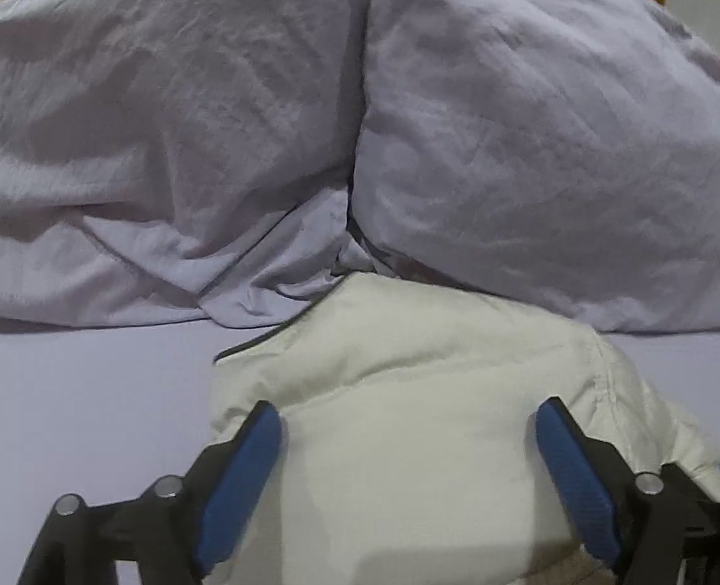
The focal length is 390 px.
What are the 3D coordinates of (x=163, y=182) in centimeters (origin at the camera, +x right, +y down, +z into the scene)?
(-15.2, -8.4, 26.7)

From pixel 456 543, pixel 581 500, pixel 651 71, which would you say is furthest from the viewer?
pixel 651 71

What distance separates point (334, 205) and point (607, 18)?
288 millimetres

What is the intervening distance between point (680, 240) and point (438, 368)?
0.306 m

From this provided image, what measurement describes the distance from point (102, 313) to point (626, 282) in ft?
1.544

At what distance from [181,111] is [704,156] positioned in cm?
42.5

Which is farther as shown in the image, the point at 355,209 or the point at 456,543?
the point at 355,209

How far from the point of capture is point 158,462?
19.4 cm

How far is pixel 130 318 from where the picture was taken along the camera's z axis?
0.299 m

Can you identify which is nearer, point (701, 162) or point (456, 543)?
point (456, 543)

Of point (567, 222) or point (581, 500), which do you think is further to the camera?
point (567, 222)

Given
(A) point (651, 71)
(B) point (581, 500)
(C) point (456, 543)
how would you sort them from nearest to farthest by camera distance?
(B) point (581, 500) → (C) point (456, 543) → (A) point (651, 71)

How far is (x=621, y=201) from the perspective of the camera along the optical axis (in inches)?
10.04

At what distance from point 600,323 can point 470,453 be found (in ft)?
0.958

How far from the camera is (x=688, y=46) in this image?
250 millimetres

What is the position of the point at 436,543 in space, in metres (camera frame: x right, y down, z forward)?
(0.020, 0.071, 0.094)

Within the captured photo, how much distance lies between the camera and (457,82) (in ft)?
0.802

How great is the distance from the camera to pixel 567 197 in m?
0.261

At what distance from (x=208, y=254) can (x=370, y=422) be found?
0.775 feet

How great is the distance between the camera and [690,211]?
255mm

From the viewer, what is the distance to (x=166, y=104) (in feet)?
0.750

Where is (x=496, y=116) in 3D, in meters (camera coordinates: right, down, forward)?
(0.092, -0.125, 0.246)

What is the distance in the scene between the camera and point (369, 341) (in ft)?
0.456
